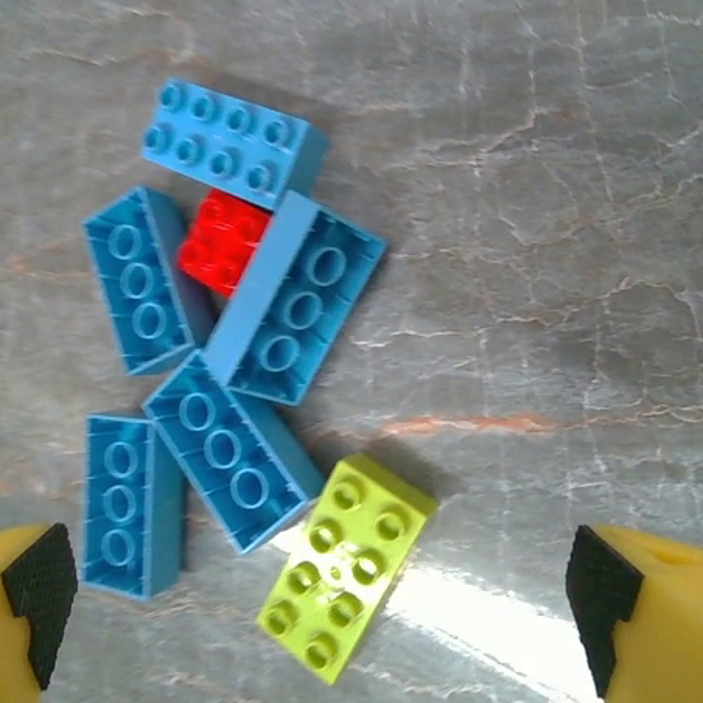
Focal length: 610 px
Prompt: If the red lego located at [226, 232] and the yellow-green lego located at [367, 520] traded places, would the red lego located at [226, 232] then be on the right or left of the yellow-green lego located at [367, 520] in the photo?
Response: right

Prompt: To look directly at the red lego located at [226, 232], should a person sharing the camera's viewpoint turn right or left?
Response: left

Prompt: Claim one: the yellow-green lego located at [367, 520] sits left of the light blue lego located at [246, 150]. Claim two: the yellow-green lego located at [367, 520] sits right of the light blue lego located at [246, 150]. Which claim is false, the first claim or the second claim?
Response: the first claim

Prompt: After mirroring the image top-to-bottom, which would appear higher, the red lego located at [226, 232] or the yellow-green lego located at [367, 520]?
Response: the yellow-green lego

